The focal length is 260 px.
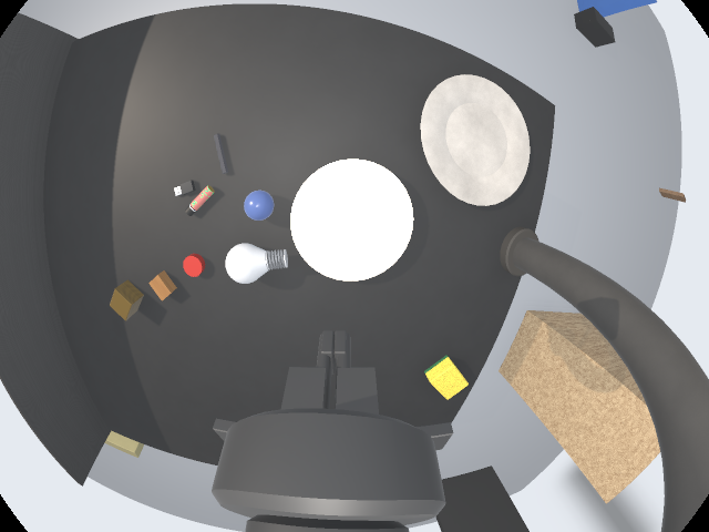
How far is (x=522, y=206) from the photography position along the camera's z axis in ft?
1.299

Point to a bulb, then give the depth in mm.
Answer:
[253, 262], 313 mm

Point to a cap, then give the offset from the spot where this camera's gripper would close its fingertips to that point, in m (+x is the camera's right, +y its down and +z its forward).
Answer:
(194, 265), offset (-0.224, -0.043, 0.194)

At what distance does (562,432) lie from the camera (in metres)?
0.841

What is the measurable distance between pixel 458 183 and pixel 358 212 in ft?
0.511

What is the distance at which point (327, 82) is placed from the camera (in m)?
0.296

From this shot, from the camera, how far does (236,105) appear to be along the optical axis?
28.7cm

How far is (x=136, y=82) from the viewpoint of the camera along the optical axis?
0.773ft

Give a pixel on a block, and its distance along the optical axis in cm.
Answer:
(163, 285), 32.8 cm

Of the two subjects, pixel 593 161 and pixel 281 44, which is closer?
pixel 281 44

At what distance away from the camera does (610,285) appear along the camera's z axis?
0.196m

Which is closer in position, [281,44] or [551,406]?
[281,44]

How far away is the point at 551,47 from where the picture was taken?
2.724 ft

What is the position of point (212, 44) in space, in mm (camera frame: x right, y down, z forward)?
(-207, -322, 245)

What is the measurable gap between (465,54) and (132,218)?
0.593 metres

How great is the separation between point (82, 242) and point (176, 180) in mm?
256

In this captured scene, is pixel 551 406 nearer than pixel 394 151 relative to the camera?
No

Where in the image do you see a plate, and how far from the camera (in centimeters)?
[351,220], 35.9 centimeters

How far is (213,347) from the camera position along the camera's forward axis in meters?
0.395

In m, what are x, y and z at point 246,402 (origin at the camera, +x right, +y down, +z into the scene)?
(-0.216, 0.273, 0.444)

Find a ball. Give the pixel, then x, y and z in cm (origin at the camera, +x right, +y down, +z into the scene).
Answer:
[258,205], at (-11.7, -7.4, 30.0)

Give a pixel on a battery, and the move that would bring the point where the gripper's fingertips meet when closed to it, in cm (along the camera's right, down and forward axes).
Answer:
[199, 200], offset (-20.0, -13.2, 16.7)

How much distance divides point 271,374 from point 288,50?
52.1 cm
